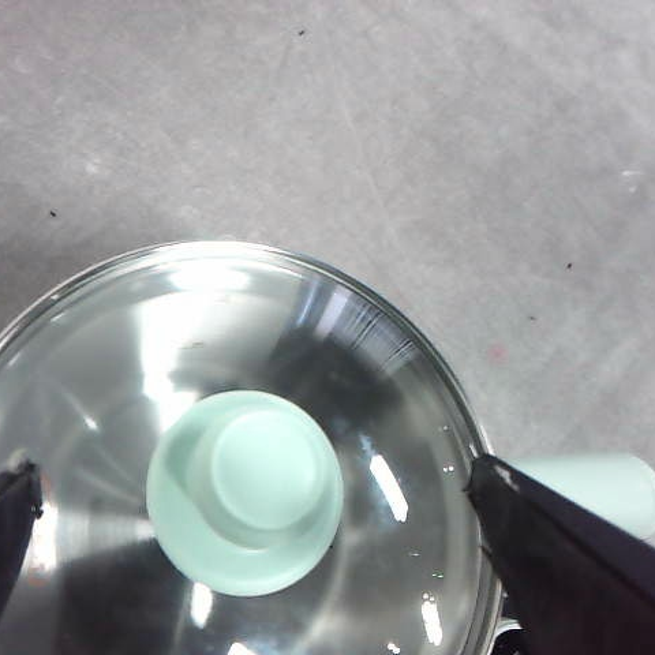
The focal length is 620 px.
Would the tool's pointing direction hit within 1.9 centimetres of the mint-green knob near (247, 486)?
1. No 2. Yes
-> 2
